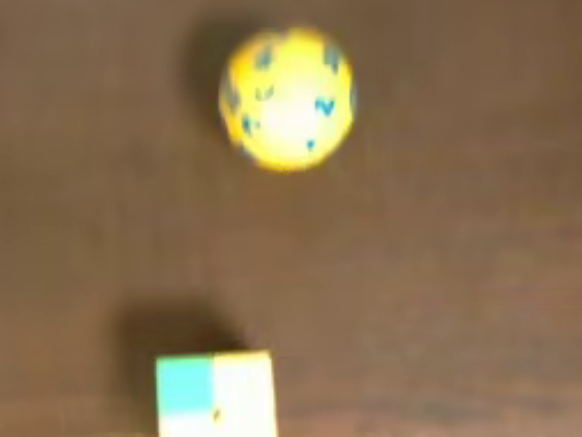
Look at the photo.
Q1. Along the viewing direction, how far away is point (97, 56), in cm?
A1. 41.3

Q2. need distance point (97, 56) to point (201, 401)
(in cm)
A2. 20.7

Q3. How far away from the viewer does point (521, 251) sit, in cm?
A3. 40.4

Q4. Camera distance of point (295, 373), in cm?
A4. 37.6

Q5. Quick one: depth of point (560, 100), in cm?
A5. 43.0

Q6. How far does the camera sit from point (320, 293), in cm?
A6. 38.8

